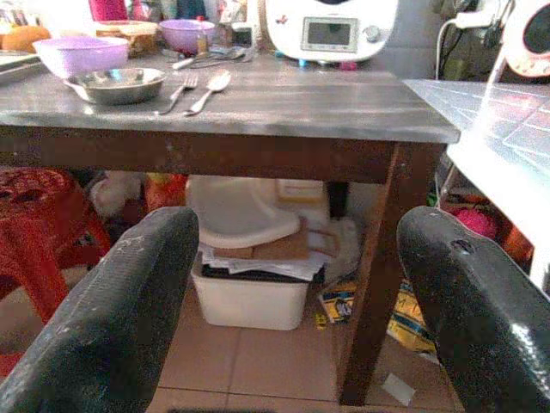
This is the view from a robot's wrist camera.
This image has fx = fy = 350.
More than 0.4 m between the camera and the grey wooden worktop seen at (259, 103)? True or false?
true
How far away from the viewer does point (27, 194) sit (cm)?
It's 73 cm away.
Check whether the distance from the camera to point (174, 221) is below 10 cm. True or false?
true
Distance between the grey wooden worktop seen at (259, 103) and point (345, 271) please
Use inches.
That's roughly 26 in.
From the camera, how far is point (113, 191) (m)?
1.05 m, roughly.
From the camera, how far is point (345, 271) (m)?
I'd estimate 1.02 m.
